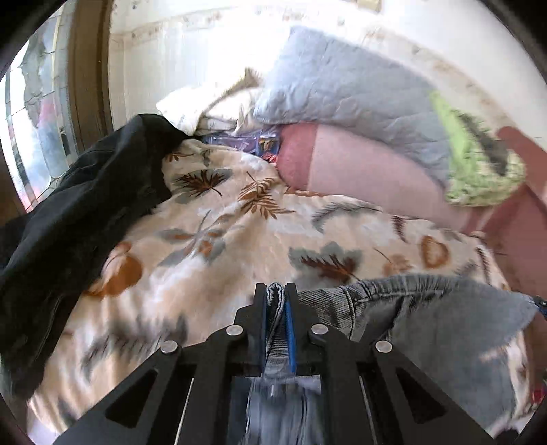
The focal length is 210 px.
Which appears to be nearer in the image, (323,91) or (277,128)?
(323,91)

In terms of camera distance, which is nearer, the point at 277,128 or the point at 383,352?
the point at 383,352

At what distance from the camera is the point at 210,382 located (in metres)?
0.049

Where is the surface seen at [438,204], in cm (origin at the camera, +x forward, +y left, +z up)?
(52.5, -54.0, 10.1)

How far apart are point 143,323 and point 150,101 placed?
3.239 feet

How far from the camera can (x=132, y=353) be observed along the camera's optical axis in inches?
7.93

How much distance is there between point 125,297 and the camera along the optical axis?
0.805 feet

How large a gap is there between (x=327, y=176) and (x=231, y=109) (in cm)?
32.2

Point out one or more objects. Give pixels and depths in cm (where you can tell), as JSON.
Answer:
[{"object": "window", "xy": [31, 110]}, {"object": "grey quilted pillow", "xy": [349, 89], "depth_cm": 41.8}, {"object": "leaf-print blanket", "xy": [246, 233], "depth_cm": 38.4}, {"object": "black garment", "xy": [79, 219]}, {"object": "pink bolster", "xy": [369, 171], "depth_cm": 52.9}]

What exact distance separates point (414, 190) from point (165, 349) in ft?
2.248

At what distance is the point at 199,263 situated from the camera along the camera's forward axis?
0.952 feet

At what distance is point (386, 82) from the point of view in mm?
420

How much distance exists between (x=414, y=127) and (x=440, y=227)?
0.346 metres

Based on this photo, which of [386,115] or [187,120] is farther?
[187,120]

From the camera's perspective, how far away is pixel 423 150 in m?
0.448

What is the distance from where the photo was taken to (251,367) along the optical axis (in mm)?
63

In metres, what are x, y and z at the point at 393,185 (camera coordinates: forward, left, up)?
(0.533, -0.356, 0.148)

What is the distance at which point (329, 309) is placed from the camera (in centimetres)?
14.3
